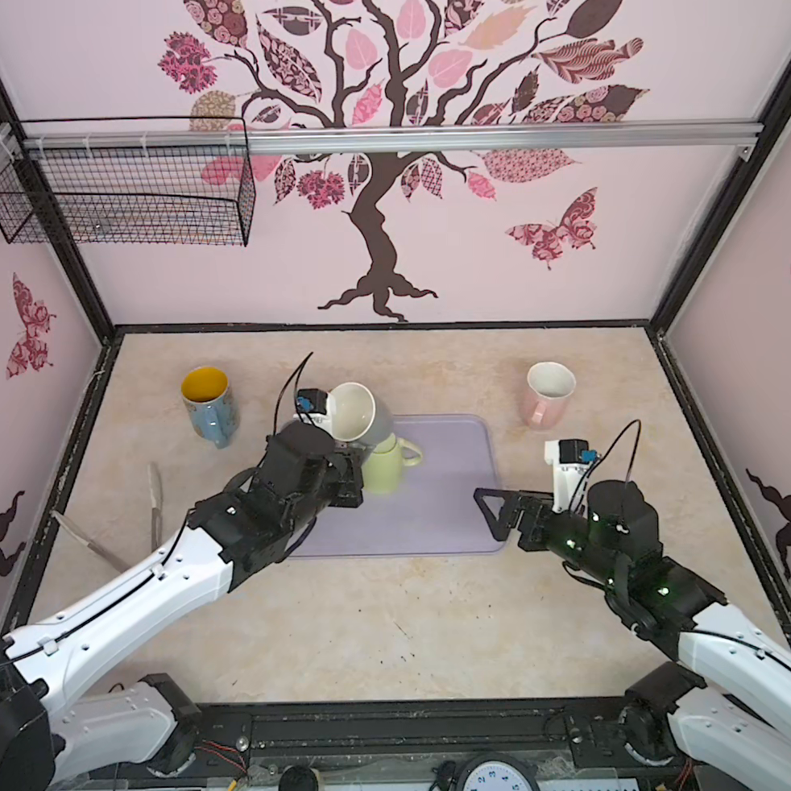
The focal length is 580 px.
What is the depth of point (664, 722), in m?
0.645
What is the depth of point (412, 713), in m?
0.791
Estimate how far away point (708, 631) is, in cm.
55.0
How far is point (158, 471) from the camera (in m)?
1.018
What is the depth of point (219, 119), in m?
0.934
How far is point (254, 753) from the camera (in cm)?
76.1
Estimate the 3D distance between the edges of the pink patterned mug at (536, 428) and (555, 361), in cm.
12.8
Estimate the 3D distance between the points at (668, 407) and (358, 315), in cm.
63.5
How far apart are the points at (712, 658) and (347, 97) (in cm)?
86.6
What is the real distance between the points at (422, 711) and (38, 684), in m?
0.542
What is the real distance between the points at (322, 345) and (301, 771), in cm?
76.0
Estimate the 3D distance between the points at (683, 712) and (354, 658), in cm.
41.0
